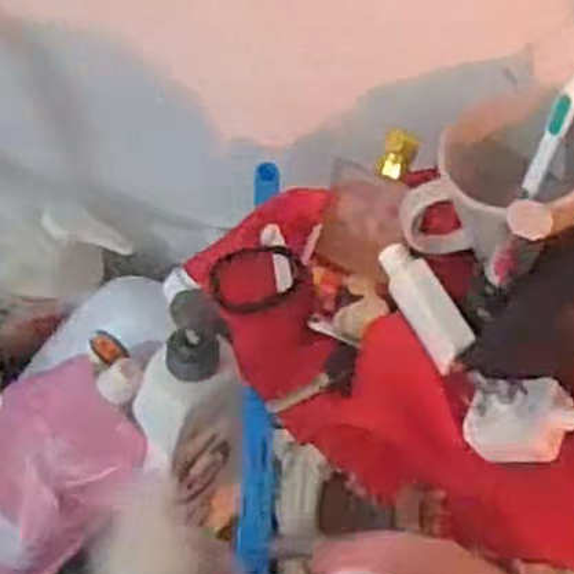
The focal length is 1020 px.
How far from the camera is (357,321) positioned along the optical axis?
0.574 meters

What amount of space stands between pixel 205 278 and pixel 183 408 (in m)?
0.126

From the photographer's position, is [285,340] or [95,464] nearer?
[285,340]

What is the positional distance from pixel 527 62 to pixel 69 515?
46.1 cm

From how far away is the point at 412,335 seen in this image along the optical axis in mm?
568

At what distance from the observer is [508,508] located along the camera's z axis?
53.3cm

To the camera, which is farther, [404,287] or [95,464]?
[95,464]

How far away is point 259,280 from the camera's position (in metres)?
0.604

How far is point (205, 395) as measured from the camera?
69.7cm

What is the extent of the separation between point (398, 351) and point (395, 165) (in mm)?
114

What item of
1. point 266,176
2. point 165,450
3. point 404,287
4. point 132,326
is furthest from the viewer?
point 132,326

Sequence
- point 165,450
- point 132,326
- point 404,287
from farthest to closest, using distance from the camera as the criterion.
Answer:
point 132,326 → point 165,450 → point 404,287

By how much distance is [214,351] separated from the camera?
69.4 cm

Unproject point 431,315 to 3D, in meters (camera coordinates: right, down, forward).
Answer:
(0.079, 0.016, 0.555)

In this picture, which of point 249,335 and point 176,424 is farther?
point 176,424

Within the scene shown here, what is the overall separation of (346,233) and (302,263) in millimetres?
35

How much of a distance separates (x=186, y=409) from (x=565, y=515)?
27.3 cm

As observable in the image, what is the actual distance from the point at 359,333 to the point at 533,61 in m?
0.192

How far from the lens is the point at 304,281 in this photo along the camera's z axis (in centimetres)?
60.0

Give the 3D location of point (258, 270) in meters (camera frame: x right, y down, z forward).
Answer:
(-0.017, -0.010, 0.605)

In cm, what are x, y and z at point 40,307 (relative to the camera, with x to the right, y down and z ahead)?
(-18.6, 1.4, 79.5)

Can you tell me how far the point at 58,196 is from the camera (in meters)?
0.754

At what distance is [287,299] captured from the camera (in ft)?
1.971
